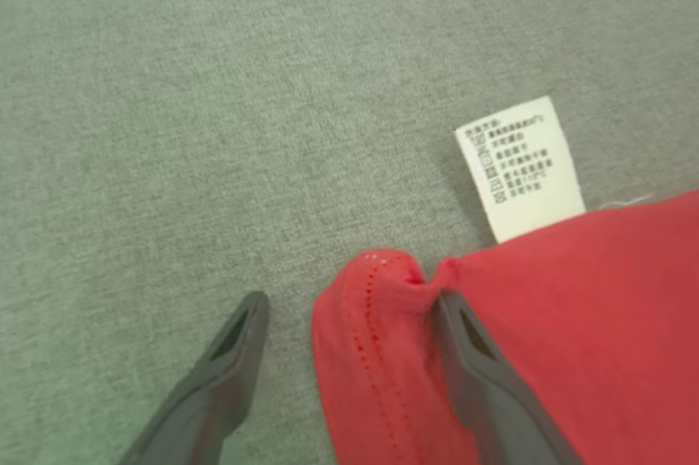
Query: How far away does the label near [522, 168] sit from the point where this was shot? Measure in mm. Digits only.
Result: 106
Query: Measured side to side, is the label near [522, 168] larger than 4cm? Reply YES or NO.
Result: NO
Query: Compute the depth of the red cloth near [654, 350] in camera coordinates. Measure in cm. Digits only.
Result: 9.9
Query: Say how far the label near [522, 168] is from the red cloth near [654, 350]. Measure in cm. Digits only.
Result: 5.6
